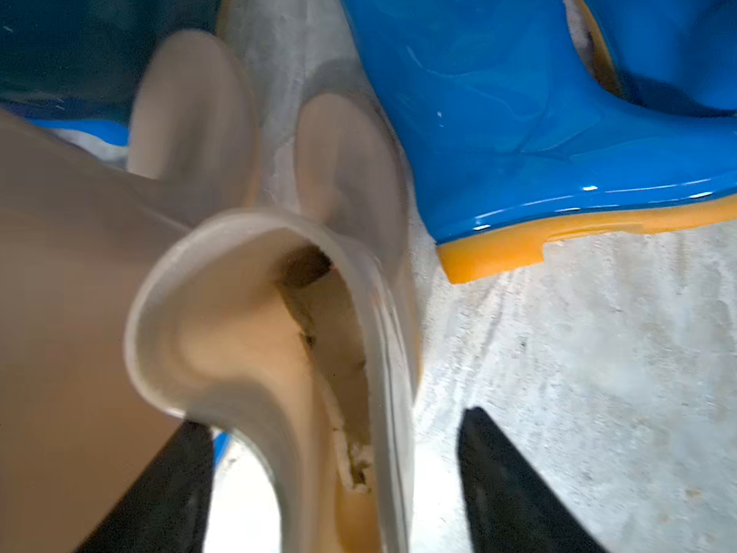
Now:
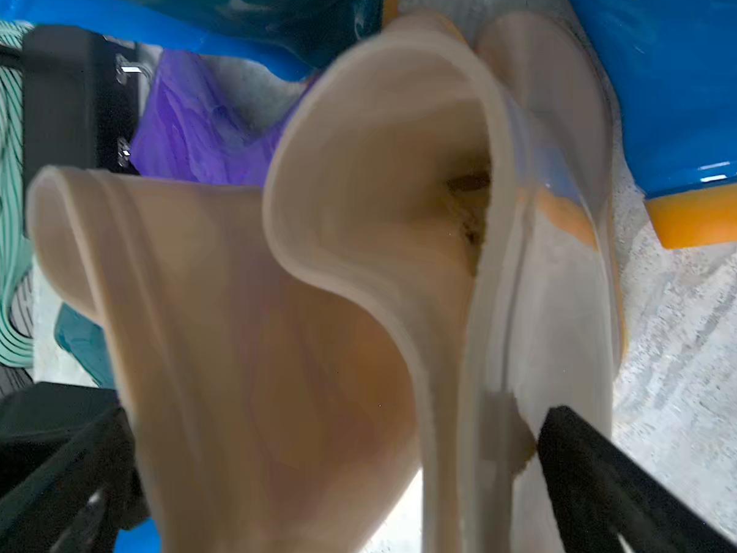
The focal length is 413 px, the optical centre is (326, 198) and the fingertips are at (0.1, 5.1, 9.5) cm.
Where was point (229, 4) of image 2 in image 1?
[35, 93]
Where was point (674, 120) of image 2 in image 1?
[447, 183]
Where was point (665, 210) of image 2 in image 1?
[449, 254]
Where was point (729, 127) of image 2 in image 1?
[479, 189]
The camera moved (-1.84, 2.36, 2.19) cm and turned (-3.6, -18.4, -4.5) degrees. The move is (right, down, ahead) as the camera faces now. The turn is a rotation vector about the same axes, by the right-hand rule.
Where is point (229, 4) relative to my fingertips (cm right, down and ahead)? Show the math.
Match in image 1: (35, 93)
Lens distortion: small, but non-square pixels can throw off triangulation
Depth by eye ≈ 24.4 cm
Right of the camera ≈ -5.8 cm
Down from the camera ≈ -10.7 cm
From the fingertips = (right, down, depth) − fingertips = (-5.8, -10.7, 24.4) − (0.1, 5.1, 9.5) = (-5.9, -15.8, 14.9) cm
Would the fingertips close on that exact spot? no
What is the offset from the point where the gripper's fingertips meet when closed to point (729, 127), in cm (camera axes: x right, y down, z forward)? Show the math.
Match in image 1: (479, 189)
Lens distortion: small
With the camera's turn undone = (479, 189) rotated by (3.6, 18.4, 4.5) degrees = (659, 179)
Shift in x = 659 − 729 = -70 px
Pixels from centre = 659 − 326 = 333 px
Depth = (focal length × move right − pixels from centre × move ahead) / shift = (413 × (-1.84) − 333 × 2.19) / (-70) = (-759.92 − 729.27) / (-70) = -1489.19 / (-70) = 21.3 cm
Right of the camera ≈ 20.9 cm
Down from the camera ≈ -3.4 cm
From the fingertips = (right, down, depth) − fingertips = (20.9, -3.4, 21.3) − (0.1, 5.1, 9.5) = (20.8, -8.5, 11.8) cm
Would the fingertips close on that exact spot? no
